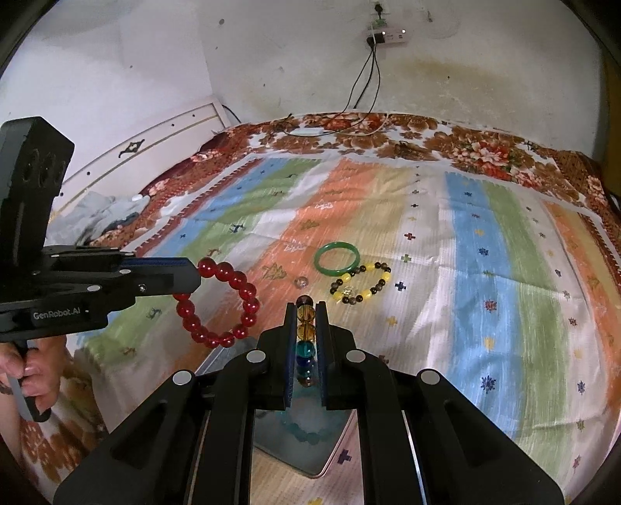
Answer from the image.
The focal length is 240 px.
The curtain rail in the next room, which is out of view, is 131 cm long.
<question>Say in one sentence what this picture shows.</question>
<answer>A black gripper holds a beaded bracelet above a bed where other bracelets are lying on a striped sheet.</answer>
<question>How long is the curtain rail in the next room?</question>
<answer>The curtain rail in the next room is 131 cm long.</answer>
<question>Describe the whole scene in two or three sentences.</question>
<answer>The view looks over black gripper jaws at a bed covered with a pastel striped sheet, with a brown floral fabric around its edges. Several bracelets and a pale, tray-like object are on the bed, and part of a person's hand shows at the left. Behind the bed is a stained white wall with a socket and hanging cables.</answer>
<question>So how far is the spot at [333, 439] from point [456, 347]?</question>
<answer>About 17.6 centimetres.</answer>
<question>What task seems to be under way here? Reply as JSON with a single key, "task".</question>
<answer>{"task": "picking up and sorting bracelets on a bed with a gripper"}</answer>
<question>What distance separates point [277, 92] from the camera?</question>
<answer>About 100.4 centimetres.</answer>
